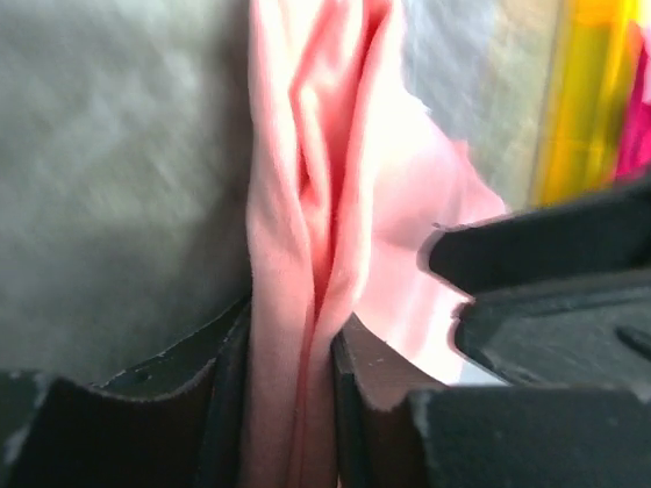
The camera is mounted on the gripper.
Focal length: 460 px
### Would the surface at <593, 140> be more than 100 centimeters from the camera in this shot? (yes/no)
No.

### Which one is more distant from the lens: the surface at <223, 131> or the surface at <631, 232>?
The surface at <631, 232>.

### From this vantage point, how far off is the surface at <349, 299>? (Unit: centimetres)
13.0 centimeters.

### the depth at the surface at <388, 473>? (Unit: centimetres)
4.9 centimeters.

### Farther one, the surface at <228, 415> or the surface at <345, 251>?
The surface at <345, 251>.

